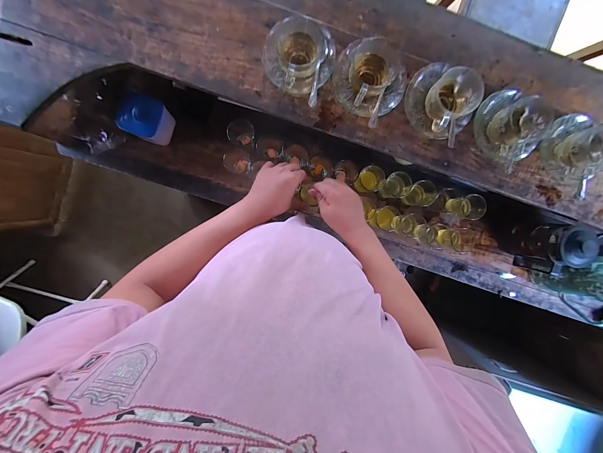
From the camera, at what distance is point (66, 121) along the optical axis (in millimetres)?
584

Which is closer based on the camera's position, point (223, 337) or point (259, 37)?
point (223, 337)

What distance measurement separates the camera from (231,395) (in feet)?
0.635

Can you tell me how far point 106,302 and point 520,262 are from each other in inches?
34.70

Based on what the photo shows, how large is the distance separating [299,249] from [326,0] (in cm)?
65.9

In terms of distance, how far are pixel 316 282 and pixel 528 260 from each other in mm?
677

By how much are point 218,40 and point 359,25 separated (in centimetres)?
36.3

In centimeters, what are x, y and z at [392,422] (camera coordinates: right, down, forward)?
(7.2, 15.5, 20.5)

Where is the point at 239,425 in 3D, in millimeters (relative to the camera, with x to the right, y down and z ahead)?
(-43, 137, 178)

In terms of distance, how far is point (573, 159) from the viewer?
1.636ft

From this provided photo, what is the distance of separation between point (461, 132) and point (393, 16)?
37.2cm

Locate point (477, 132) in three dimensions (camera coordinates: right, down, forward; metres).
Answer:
(0.348, -0.186, 0.512)

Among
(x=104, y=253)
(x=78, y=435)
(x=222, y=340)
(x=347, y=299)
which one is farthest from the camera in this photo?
(x=104, y=253)

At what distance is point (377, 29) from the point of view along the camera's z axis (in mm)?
657

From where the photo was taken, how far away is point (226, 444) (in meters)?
0.168

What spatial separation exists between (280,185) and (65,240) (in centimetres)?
141.9

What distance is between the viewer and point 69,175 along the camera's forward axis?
4.333 ft

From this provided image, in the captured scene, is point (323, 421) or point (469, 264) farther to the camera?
point (469, 264)

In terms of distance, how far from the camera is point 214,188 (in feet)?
2.140

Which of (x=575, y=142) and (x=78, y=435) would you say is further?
(x=575, y=142)

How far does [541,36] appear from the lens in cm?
76.0

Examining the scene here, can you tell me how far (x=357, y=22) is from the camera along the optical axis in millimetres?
644

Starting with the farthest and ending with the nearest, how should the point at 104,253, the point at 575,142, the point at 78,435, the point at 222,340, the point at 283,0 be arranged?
the point at 104,253, the point at 283,0, the point at 575,142, the point at 222,340, the point at 78,435
